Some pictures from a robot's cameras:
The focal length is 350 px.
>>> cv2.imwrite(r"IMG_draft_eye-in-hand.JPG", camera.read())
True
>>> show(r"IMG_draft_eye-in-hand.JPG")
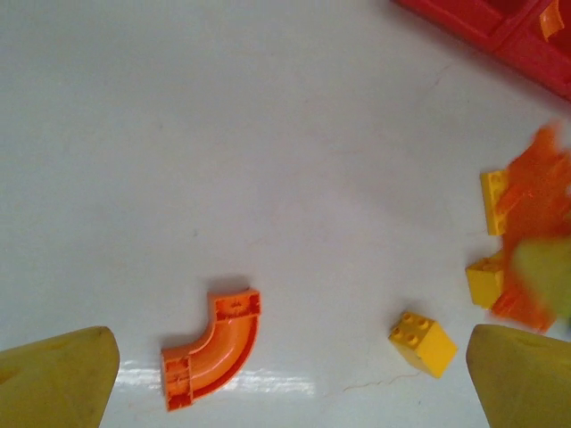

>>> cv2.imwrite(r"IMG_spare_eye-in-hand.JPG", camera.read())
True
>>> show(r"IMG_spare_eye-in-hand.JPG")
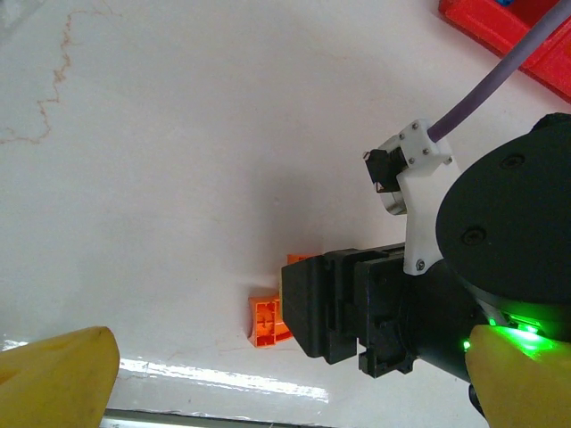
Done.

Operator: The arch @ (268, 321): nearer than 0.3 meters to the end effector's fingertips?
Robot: Yes
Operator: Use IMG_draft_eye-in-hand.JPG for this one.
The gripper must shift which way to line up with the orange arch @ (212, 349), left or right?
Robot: Left
